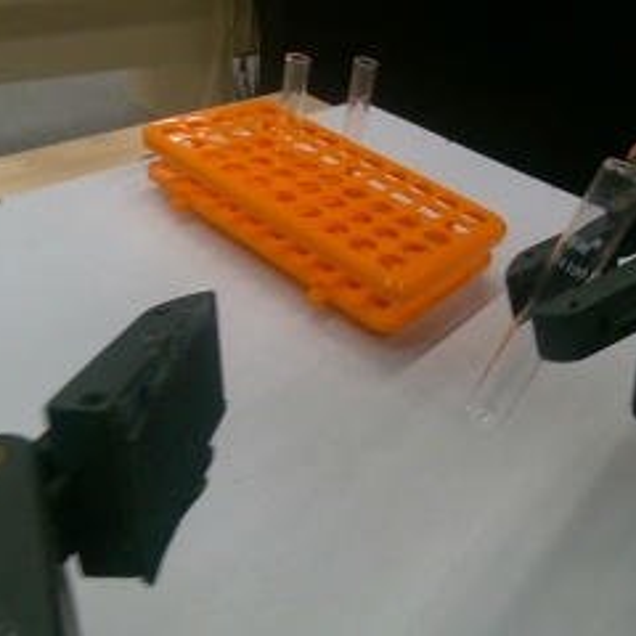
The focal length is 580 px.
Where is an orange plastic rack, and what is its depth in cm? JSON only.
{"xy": [380, 239], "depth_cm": 33.9}
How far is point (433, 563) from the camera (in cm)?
24.2
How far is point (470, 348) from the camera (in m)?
0.353
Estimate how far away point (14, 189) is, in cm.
44.3
